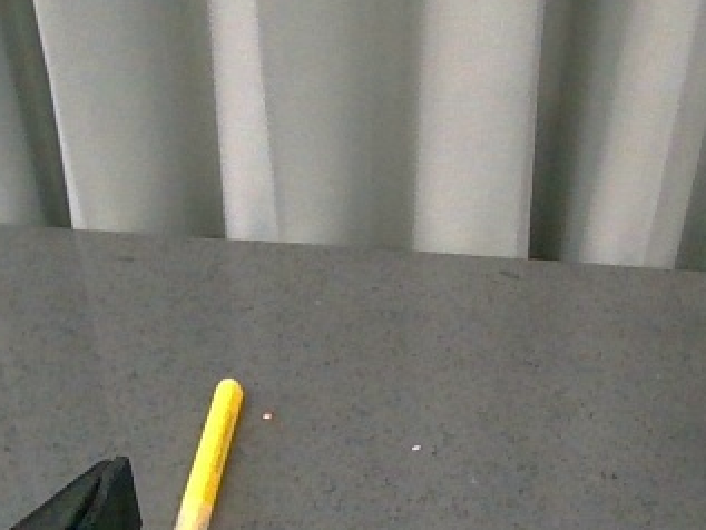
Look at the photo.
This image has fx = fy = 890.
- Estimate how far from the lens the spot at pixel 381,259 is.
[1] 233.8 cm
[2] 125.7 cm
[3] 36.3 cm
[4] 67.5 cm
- [4] 67.5 cm
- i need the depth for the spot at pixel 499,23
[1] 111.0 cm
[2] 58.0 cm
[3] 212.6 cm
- [2] 58.0 cm
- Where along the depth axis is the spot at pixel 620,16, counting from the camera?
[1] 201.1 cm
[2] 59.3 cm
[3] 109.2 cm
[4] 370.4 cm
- [2] 59.3 cm
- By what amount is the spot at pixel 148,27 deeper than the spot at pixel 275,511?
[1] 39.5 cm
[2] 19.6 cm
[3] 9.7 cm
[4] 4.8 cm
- [2] 19.6 cm
